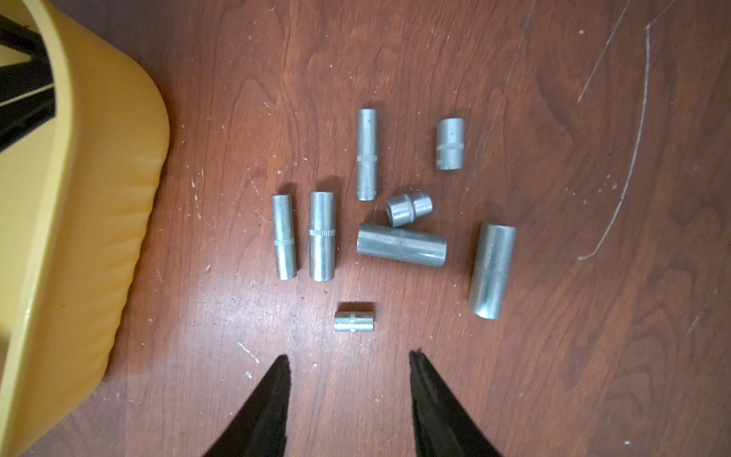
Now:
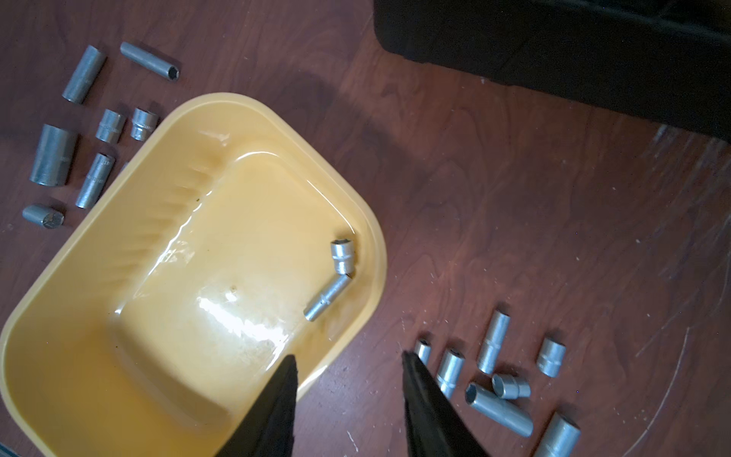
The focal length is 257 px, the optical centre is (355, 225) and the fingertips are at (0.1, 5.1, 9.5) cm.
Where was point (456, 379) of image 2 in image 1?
[330, 222]
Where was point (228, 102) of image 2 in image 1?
out of view
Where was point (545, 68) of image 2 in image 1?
out of view
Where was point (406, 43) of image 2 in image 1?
out of view
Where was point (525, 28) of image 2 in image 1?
out of view
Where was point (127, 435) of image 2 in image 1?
out of view
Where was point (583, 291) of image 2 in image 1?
[475, 38]
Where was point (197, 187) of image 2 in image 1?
out of view
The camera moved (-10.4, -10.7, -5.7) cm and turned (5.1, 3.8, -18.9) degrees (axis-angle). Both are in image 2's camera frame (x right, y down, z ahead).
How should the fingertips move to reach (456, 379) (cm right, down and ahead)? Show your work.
In image 1: (330, 222)
Lens distortion: small
With the camera's turn undone = (330, 222) rotated by (-5.1, -3.8, 18.9) degrees = (311, 234)
Parallax in x = 311 - 456 = -145 px
Pixels from centre = 311 - 355 = -44 px
Depth = (focal length × move right - pixels from centre × move ahead) / parallax = (257 × (-10.4) - (-44) × (-5.7)) / (-145) = (-2672.8 - 250.8) / (-145) = -2923.6 / (-145) = 20.2 cm
Right of the camera ≈ 7.9 cm
Down from the camera ≈ 11.4 cm
Offset = (right, down, depth) - fingertips = (7.9, 11.4, 20.2) - (0.1, 5.1, 9.5) = (7.8, 6.3, 10.7) cm
Would closing now pinch that exact spot? no
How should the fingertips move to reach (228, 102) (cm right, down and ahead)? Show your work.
In image 1: out of view, so can't triangulate
Depth ≈ 15.4 cm
Right of the camera ≈ -7.6 cm
Down from the camera ≈ -6.9 cm
Offset = (right, down, depth) - fingertips = (-7.6, -6.9, 15.4) - (0.1, 5.1, 9.5) = (-7.7, -12.0, 5.9) cm
Would closing now pinch that exact spot? no
